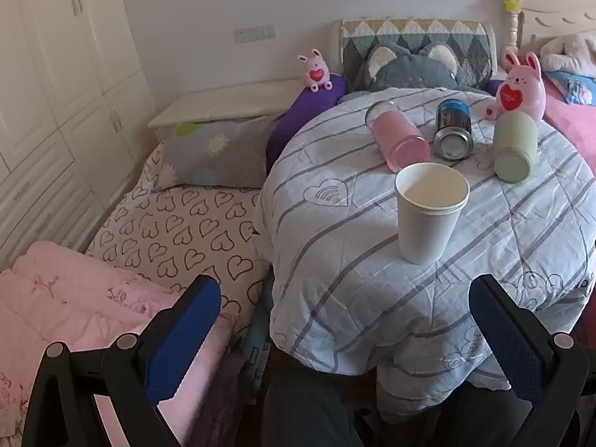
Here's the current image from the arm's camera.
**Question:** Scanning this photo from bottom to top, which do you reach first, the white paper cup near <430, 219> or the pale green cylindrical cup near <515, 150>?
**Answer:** the white paper cup

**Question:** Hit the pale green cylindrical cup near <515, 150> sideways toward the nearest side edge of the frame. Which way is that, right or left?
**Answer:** right

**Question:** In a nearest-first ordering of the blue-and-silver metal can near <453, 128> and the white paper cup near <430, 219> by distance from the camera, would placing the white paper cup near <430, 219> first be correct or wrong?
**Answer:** correct

